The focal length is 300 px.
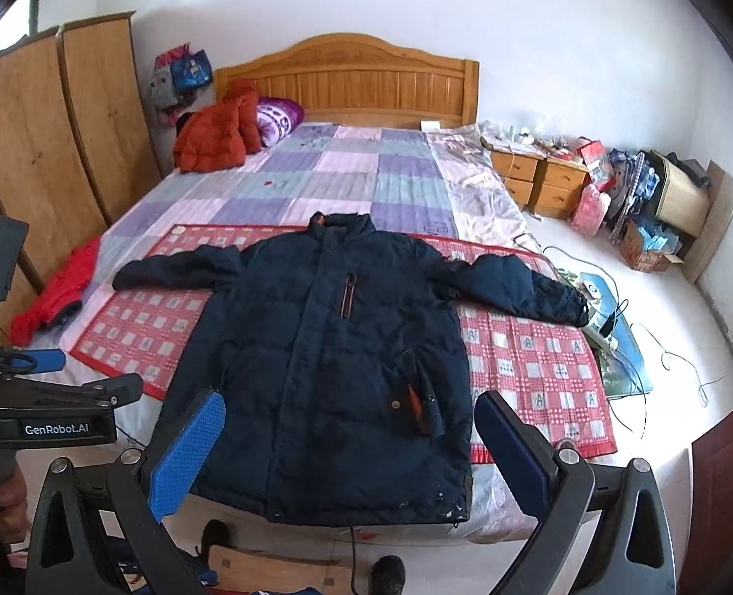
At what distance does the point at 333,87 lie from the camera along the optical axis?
187.2cm

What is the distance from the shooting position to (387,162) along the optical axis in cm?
151.1

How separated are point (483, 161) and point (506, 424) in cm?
191.9

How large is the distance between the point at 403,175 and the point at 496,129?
4.148ft

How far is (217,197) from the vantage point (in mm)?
1258

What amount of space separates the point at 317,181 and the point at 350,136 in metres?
0.756

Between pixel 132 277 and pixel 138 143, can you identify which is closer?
pixel 132 277

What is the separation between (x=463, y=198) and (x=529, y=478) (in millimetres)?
1345

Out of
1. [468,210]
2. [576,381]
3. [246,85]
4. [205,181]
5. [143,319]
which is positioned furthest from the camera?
[246,85]

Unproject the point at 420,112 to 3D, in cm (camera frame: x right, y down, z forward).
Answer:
(42.1, -140.0, 196.8)

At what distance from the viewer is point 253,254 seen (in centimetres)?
89.0

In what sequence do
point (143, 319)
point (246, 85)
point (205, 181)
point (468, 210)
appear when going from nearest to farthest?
point (143, 319), point (468, 210), point (205, 181), point (246, 85)

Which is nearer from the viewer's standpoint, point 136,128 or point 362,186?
point 362,186

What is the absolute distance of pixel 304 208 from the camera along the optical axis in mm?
1152

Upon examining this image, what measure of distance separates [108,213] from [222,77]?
4.707 feet

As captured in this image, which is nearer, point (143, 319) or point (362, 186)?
point (143, 319)

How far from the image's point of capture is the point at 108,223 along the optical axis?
5.874 ft

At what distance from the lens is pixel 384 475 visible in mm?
445

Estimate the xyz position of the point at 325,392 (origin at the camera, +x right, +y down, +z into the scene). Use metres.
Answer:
(-0.079, 0.184, 0.564)

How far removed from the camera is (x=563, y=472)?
0.201 feet

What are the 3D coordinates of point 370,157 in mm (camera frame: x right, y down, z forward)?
(26, -782, 1567)

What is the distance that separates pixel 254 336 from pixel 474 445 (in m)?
0.524

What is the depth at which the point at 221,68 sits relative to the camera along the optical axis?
5.579ft
